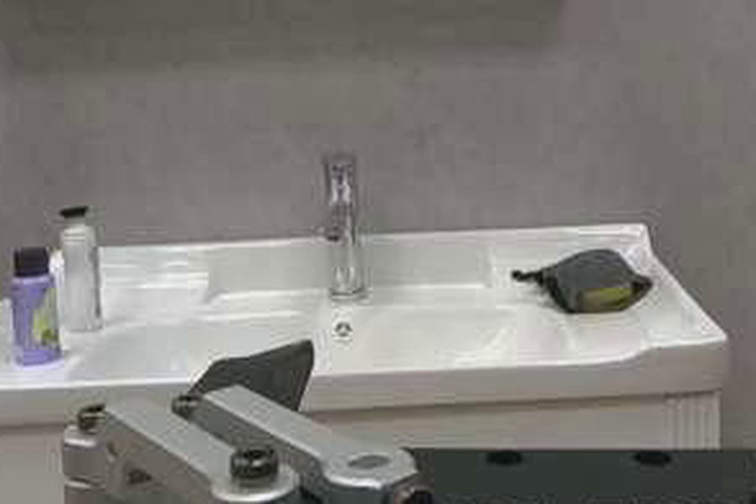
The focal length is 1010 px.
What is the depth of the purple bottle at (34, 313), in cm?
107.1
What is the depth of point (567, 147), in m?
1.38
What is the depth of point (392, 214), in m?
1.38
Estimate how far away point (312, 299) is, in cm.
131.3
